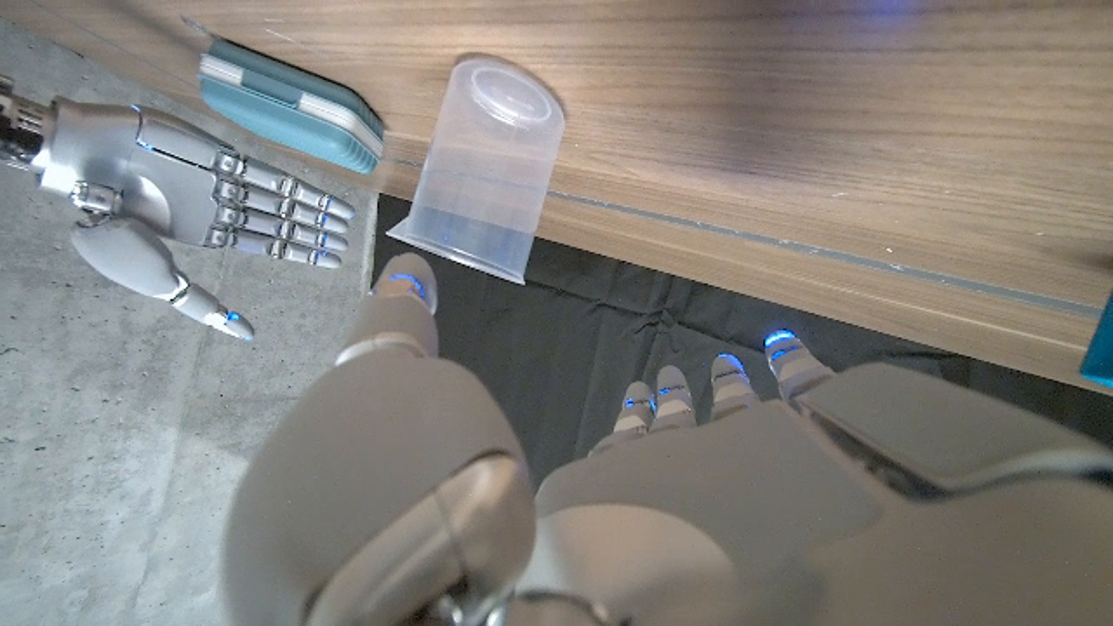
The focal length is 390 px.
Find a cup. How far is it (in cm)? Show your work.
Position in the image: (477, 166)
Opposite edges: (431, 143), (546, 186)
Size in pixels = √((546 - 431)² + (186 - 143)²) = 123 px
Real size ≈ 6.4 cm
Depth = focal length · real size / size in pixels = 390 · 6.4 / 123 = 20.3 cm
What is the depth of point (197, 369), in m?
0.723
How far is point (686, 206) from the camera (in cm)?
29.8
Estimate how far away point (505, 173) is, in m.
0.208
